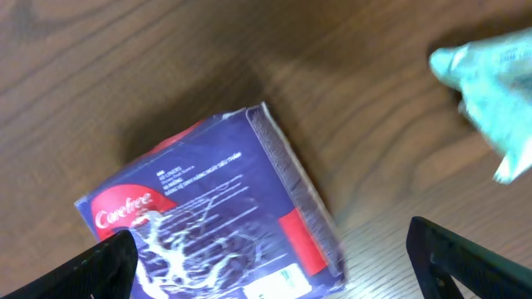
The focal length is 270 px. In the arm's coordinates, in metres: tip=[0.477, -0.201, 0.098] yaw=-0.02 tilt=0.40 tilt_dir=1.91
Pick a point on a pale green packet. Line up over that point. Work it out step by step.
Pale green packet: pixel (485, 67)
Going straight down, the gripper lands at: (278, 206)
Gap right in the image ≈ 0.115 m
Gap up in the image ≈ 0.078 m
Image right, in the arm's axes = (cos(yaw), sin(yaw)) = (cos(-0.02), sin(-0.02)) = (1.000, -0.020)
Image up, in the arm's axes = (-sin(yaw), cos(yaw)) = (0.020, 1.000)
Move = gap right * image right + gap up * image up = 0.115 * (1.000, -0.020) + 0.078 * (0.020, 1.000) = (0.117, 0.076) m
Goal = tip + move = (0.477, -0.201) + (0.117, 0.076) = (0.594, -0.125) m
Length of the move = sqrt(0.117^2 + 0.076^2) = 0.140 m
Already lined up (within 0.02 m)? 0.140 >= 0.02, so no
